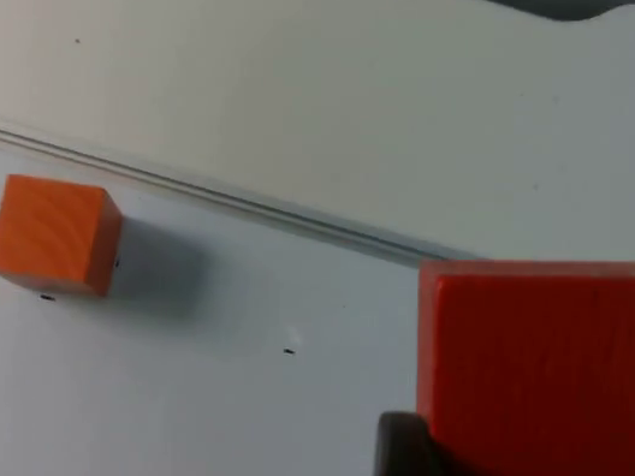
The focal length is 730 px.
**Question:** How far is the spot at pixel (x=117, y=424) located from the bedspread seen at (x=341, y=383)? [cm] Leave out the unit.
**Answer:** No bedspread in view

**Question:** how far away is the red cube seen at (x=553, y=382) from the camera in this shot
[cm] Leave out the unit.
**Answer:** 10.2

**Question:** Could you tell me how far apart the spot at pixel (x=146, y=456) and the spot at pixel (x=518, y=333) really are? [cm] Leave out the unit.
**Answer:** 32.7

